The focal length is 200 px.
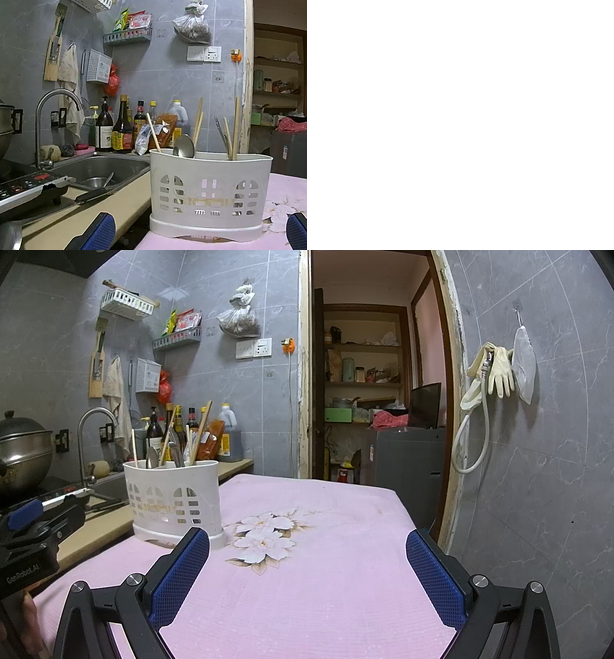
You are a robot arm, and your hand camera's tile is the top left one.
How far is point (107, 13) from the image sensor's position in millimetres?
1062

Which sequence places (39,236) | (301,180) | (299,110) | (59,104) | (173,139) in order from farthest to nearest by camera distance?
(299,110)
(173,139)
(59,104)
(301,180)
(39,236)

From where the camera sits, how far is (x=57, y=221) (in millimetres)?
300

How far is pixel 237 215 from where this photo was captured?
25.1 cm

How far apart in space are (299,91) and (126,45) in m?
1.916

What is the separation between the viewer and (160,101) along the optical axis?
3.510 ft

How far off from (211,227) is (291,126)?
1.897 meters

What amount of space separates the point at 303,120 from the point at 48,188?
2.191 meters

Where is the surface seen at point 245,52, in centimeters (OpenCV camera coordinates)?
(44.3, -38.4, 91.4)

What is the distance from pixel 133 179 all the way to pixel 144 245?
293mm

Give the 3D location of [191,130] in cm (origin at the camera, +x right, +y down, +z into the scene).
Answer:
(19.0, 2.9, 101.2)

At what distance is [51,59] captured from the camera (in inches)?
29.32

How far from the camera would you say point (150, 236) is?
28.2 centimetres

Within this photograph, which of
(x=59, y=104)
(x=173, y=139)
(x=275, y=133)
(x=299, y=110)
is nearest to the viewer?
(x=59, y=104)

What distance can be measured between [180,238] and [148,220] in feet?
0.358

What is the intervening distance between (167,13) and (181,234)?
1123mm

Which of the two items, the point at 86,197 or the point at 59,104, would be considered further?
the point at 59,104

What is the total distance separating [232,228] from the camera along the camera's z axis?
0.252 m

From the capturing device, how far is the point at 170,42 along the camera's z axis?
1046mm

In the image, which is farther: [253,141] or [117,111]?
[253,141]

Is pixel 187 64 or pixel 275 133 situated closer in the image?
pixel 187 64

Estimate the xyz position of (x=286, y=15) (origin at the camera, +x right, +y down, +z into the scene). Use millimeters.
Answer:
(1446, -1397, 1791)

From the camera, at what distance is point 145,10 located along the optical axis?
3.610 feet
